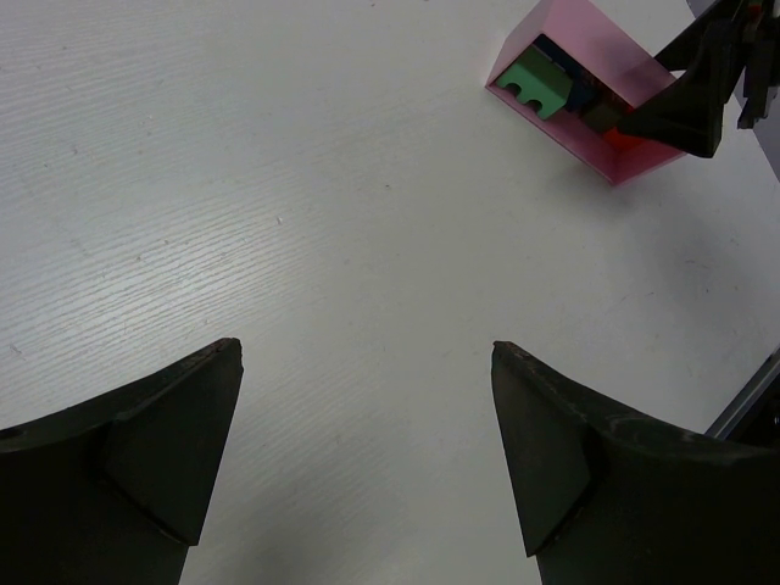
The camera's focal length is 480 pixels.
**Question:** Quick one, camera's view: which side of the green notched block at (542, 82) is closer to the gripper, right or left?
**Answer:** Left

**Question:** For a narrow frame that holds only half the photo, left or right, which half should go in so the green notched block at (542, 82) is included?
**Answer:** Right

